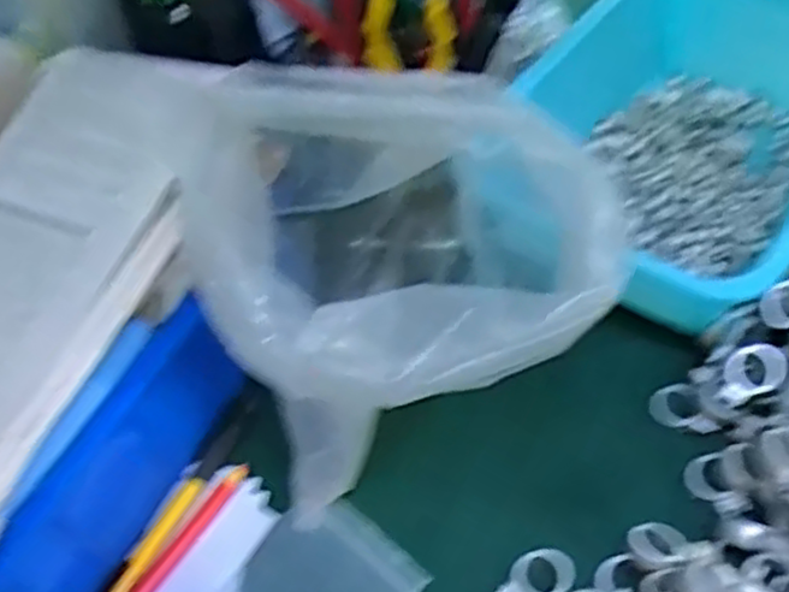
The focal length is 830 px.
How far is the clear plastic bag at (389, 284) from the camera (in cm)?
38.1
